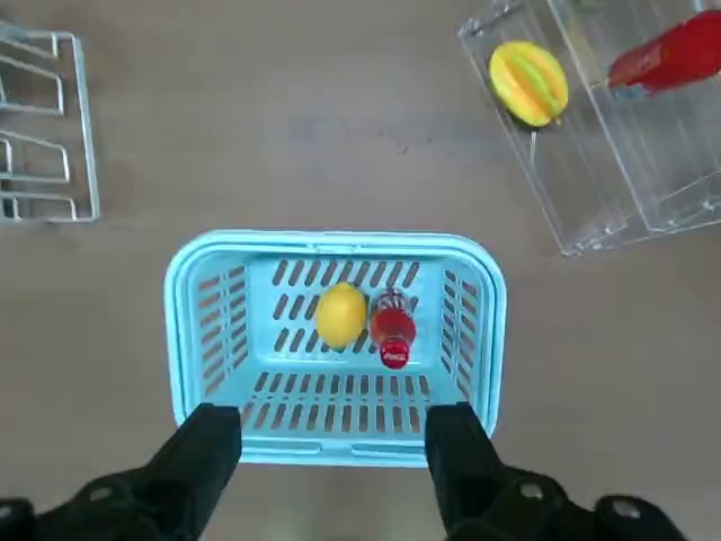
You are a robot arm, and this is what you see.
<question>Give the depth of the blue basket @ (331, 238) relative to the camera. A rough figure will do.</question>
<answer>399 mm</answer>
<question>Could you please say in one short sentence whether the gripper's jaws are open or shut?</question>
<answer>The jaws are open and spread apart.</answer>
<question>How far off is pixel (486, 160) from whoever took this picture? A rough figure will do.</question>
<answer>555 mm</answer>
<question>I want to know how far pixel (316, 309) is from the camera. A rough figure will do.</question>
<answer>597 mm</answer>
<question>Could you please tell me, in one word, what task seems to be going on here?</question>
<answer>Sorting</answer>
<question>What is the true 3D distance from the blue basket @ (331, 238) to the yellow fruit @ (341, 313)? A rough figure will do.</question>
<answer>156 mm</answer>
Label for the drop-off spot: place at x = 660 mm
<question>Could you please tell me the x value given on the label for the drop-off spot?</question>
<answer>The label gives an x value of 660 mm.</answer>
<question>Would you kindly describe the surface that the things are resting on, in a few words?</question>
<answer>A plain grayish-brown surface</answer>
